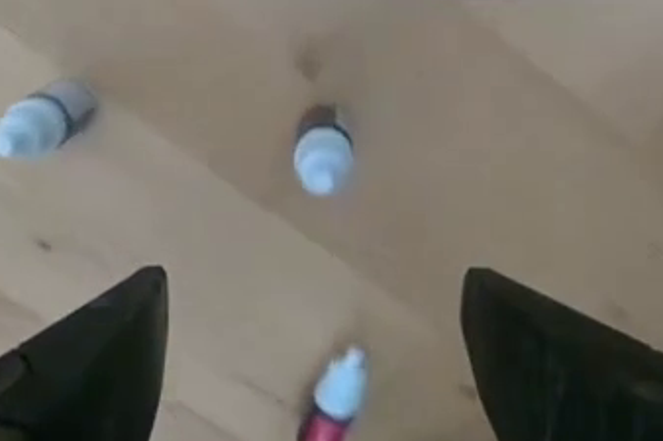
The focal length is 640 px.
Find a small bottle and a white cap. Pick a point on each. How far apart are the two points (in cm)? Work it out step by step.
Small bottle: pixel (46, 118), depth ≈ 18.6 cm
White cap: pixel (324, 147), depth ≈ 17.6 cm
Offset in the image plane ≈ 8.2 cm
Depth offset = 18.6 - 17.6 = 1.0 cm
Total distance = sqrt(offset in the image plane^2 + depth offset^2) = sqrt(8.2^2 + 1.0^2) = 8.3 cm
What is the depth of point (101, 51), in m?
0.21
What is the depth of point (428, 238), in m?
0.22
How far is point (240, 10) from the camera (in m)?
0.20
